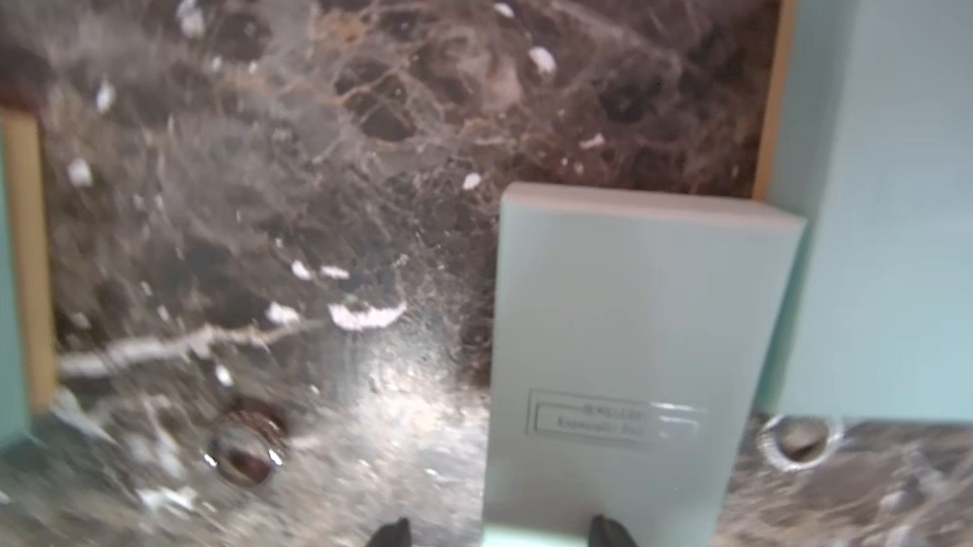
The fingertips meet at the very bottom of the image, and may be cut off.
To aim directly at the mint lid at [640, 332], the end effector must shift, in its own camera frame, up.
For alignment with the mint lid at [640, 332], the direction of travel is right.
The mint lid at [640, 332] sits 0.08 m from the camera.
